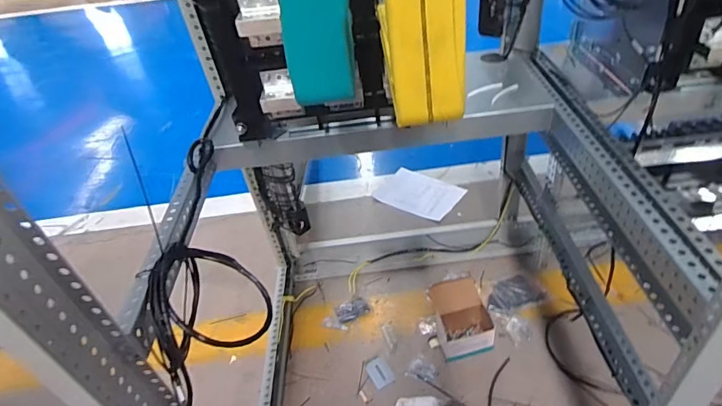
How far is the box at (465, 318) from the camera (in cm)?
113.8
